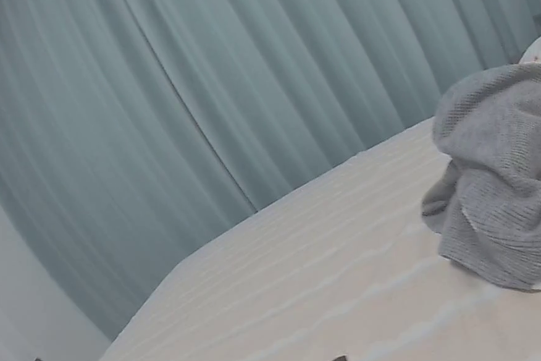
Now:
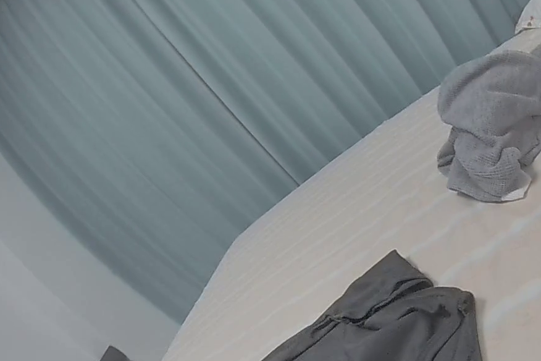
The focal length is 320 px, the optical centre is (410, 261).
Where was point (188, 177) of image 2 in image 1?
[140, 185]
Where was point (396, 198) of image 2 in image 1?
[358, 252]
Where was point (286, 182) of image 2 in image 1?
[243, 206]
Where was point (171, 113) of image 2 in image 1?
[133, 112]
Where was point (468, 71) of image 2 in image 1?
[486, 82]
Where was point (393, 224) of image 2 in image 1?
[348, 293]
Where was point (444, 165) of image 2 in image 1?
[431, 214]
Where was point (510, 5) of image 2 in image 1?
[509, 46]
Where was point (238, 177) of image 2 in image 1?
[193, 194]
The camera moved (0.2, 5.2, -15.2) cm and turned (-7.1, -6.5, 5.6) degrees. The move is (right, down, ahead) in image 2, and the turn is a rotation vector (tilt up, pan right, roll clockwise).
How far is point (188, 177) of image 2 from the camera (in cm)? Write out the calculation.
Same point in image 1: (140, 185)
Lens distortion: too large to triangulate
Depth by eye ≈ 152.1 cm
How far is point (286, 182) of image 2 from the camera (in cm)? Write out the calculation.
Same point in image 1: (243, 206)
Lens distortion: too large to triangulate
Depth by eye ≈ 160.0 cm
